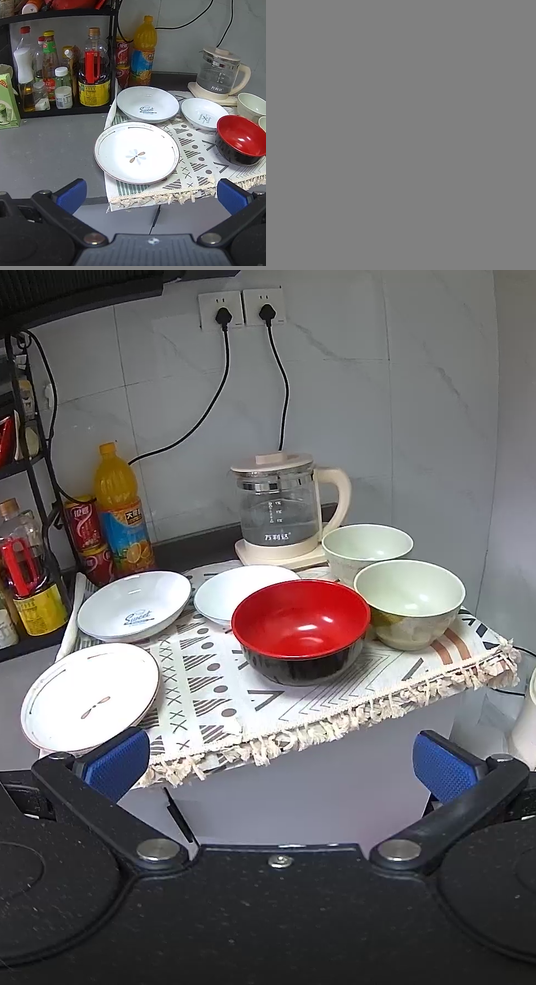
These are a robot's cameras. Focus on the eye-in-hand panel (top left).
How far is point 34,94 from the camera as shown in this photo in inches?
21.41

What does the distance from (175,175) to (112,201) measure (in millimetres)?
155

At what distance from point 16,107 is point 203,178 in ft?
1.840

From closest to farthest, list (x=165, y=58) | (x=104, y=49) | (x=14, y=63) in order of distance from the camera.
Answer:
1. (x=104, y=49)
2. (x=14, y=63)
3. (x=165, y=58)

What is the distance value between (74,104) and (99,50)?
19.6 cm

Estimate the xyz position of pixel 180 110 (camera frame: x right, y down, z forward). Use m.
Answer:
(0.160, -0.078, 0.665)

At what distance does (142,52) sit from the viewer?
64.0 centimetres

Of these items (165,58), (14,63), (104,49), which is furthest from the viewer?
(165,58)

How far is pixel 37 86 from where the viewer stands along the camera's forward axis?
1.757ft

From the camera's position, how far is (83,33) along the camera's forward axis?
2.058 feet

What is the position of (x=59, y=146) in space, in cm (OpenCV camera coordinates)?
(-19.5, 3.5, 50.3)

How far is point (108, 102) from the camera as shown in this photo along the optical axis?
618 millimetres

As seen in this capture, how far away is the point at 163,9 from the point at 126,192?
62.9 cm

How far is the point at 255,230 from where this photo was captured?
0.182 ft

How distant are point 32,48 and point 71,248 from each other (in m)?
0.699

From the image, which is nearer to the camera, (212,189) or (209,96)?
(212,189)

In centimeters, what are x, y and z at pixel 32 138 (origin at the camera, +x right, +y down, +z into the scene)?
(-28.3, 1.5, 51.4)

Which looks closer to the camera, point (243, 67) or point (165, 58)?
point (243, 67)

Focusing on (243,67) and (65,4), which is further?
(243,67)

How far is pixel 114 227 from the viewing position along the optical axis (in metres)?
0.539

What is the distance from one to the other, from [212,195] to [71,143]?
0.387m

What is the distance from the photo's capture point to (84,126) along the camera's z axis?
0.571 metres

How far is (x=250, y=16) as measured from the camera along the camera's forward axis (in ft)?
2.193
